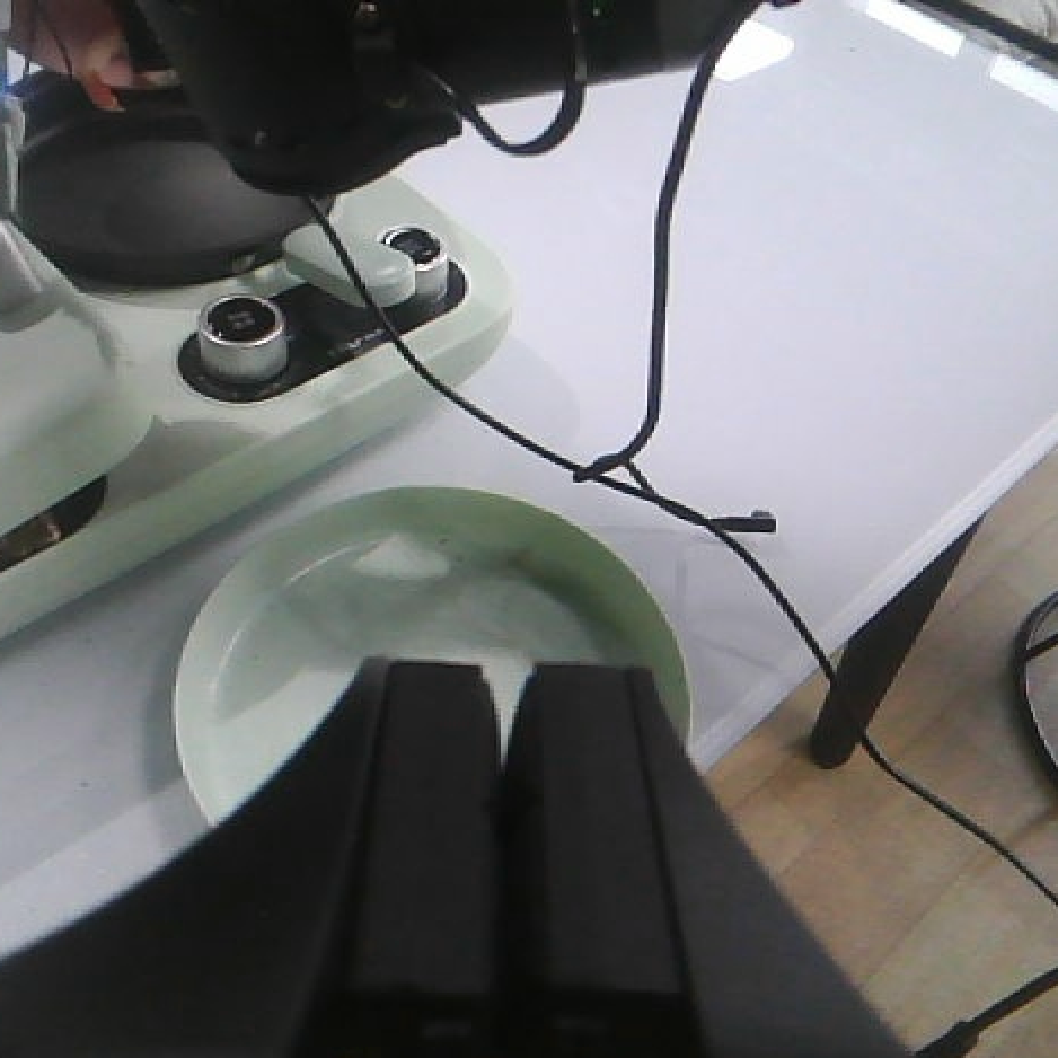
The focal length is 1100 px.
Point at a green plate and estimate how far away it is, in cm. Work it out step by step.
Position in the image: (474, 576)
Edges: (179, 676), (648, 593)
Span in the image = √((648 - 179)² + (676 - 593)²) = 476 px
True span ≈ 17.9 cm
Distance = focal length · true span / span in the image = 1100 · 17.9 / 476 = 41.4 cm
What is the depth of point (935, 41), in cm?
82.1
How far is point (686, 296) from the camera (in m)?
0.594
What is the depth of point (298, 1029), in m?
0.062
